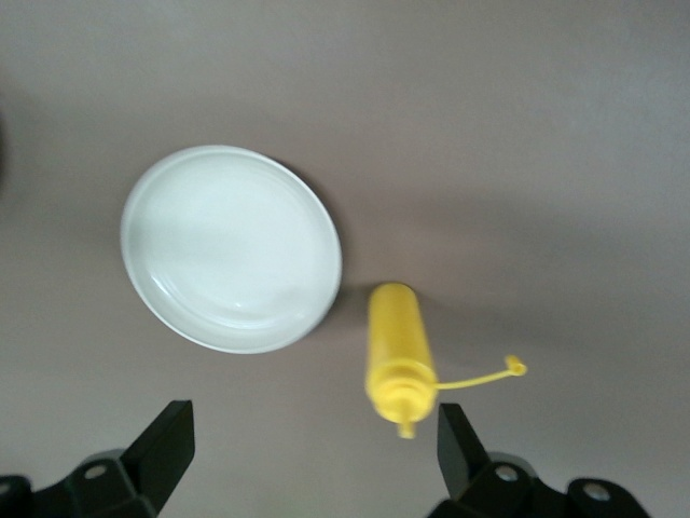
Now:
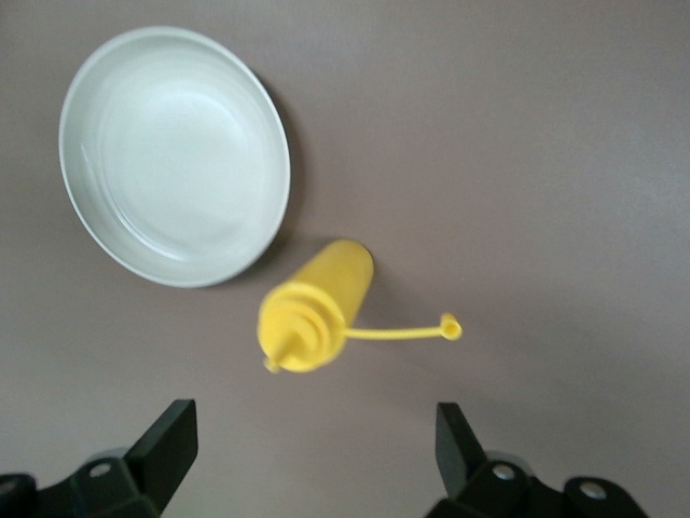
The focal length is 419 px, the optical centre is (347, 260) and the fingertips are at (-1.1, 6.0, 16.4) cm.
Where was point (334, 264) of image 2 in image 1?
[399, 321]
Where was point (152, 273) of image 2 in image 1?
[232, 346]
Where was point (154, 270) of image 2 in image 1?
[233, 343]
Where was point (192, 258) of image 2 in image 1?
[263, 325]
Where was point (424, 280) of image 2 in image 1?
[458, 300]
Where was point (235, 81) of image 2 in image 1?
[270, 174]
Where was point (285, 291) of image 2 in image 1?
[383, 368]
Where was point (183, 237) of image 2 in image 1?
[251, 309]
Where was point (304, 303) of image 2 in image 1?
[405, 374]
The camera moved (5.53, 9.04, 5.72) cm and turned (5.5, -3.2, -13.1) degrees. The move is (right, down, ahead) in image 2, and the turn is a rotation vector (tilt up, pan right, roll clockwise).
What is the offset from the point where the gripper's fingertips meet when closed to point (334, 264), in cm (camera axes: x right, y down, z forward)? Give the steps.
Same point in image 1: (399, 321)
Lens distortion: small
Without the rotation = (399, 321) rotated by (-5.5, 3.2, 13.1) degrees = (404, 376)
Shift in y = 376 - 264 = 112 px
Pixels from centre = 376 - 260 = 116 px
Depth = (focal length * move down - pixels from centre * move ahead) / shift = (419 * 9.04 - 116 * 5.72) / 112 = (3787.76 - 663.52) / 112 = 3124.24 / 112 = 27.9 cm
Right of the camera = (x - centre x) * depth / focal length = (334 - 347) * 27.9 / 419 = -0.9 cm
Down from the camera = (y - centre y) * depth / focal length = (264 - 260) * 27.9 / 419 = 0.3 cm
From the fingertips = (right, down, depth) - fingertips = (-0.9, 0.3, 27.9) - (-1.1, 6.0, 16.4) = (0.2, -5.7, 11.5) cm
If I closed now, would that point be between the fingertips? no
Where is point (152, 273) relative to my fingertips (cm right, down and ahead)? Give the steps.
Same point in image 1: (232, 346)
Lens distortion: small
Without the rotation = (232, 346) rotated by (-5.5, 3.2, 13.1) degrees = (233, 361)
Shift in y = 361 - 273 = 88 px
Pixels from centre = 361 - 260 = 101 px
Depth = (focal length * move down - pixels from centre * move ahead) / shift = (419 * 9.04 - 101 * 5.72) / 88 = (3787.76 - 577.72) / 88 = 3210.04 / 88 = 36.5 cm
Right of the camera = (x - centre x) * depth / focal length = (152 - 347) * 36.5 / 419 = -17.0 cm
Down from the camera = (y - centre y) * depth / focal length = (273 - 260) * 36.5 / 419 = 1.1 cm
From the fingertips = (right, down, depth) - fingertips = (-17.0, 1.1, 36.5) - (-1.1, 6.0, 16.4) = (-15.9, -4.9, 20.1) cm
If I closed now, would that point be between the fingertips? no
